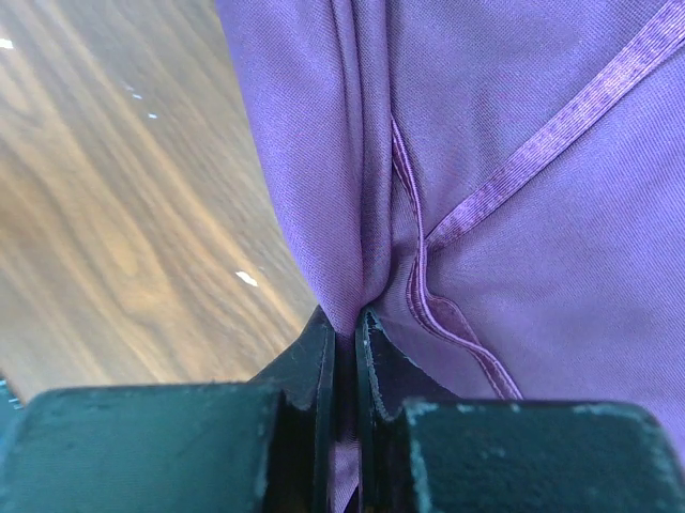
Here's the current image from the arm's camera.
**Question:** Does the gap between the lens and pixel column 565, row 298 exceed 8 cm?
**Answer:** Yes

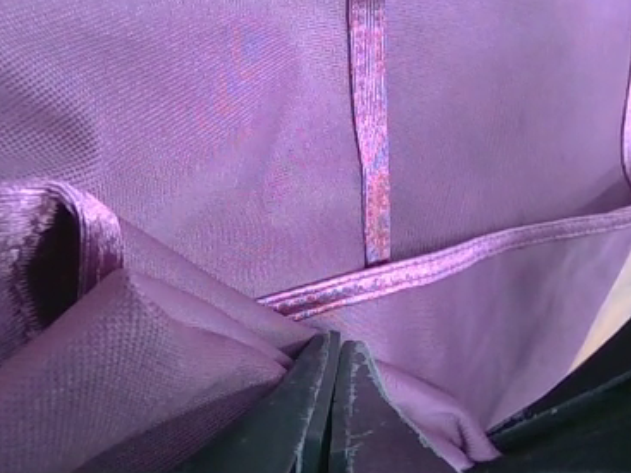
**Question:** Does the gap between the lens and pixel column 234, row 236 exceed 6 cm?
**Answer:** Yes

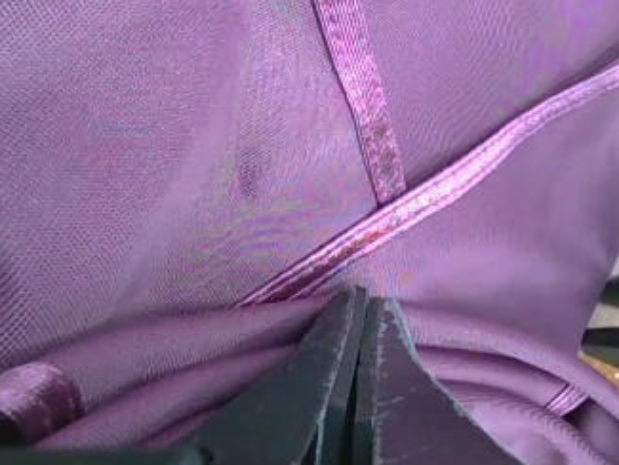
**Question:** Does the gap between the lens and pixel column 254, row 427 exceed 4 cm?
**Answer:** Yes

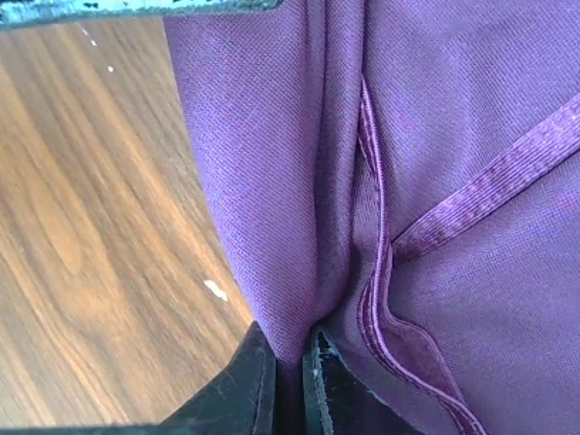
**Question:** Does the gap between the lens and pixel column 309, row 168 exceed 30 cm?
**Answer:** No

